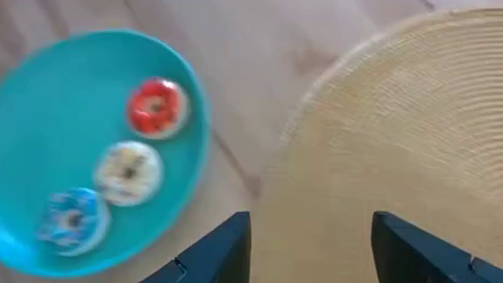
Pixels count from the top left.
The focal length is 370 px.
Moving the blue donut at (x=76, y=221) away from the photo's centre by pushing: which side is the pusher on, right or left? Right
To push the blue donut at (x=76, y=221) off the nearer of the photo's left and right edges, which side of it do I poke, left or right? Right
